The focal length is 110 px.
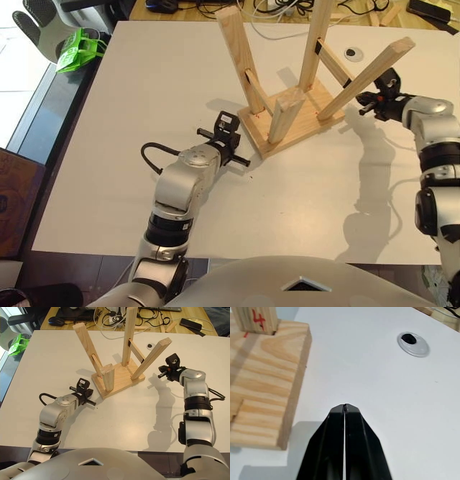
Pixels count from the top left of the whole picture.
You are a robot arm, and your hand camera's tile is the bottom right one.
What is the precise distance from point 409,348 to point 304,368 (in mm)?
171

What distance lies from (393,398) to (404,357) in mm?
80

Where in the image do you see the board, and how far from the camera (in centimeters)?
(266, 382), 10.7 centimeters

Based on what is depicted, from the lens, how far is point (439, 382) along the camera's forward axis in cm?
16.0

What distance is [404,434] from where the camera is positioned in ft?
0.396

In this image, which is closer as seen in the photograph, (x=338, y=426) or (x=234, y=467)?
(x=338, y=426)

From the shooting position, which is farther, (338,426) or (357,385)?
(357,385)

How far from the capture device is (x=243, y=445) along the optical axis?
8.7 centimetres

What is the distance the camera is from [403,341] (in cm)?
18.7

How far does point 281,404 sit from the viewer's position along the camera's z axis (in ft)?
0.328

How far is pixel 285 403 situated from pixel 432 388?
188 millimetres

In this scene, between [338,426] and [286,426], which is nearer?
[338,426]

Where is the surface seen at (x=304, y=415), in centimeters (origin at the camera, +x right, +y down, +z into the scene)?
(-4.3, 1.8, 11.8)

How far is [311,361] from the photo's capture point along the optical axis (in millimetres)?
148

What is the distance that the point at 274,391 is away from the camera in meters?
0.105

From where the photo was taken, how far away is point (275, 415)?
0.096m

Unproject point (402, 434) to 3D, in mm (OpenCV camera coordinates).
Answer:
(63, 38, 120)

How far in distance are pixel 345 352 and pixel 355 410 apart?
0.112 meters
